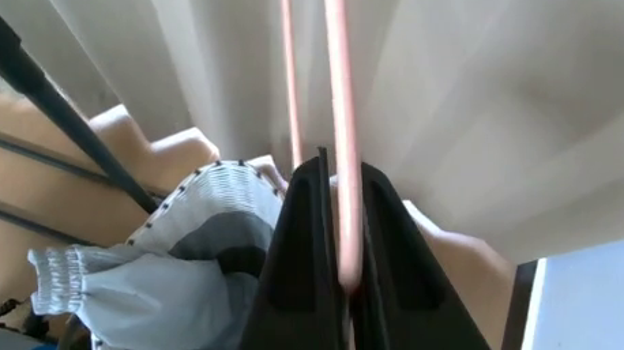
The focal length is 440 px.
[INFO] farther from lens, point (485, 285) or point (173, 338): Point (485, 285).
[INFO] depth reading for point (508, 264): 43.1 inches.
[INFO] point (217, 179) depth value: 26.3 inches.
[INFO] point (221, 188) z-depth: 27.0 inches.
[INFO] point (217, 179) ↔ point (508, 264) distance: 31.2 inches.
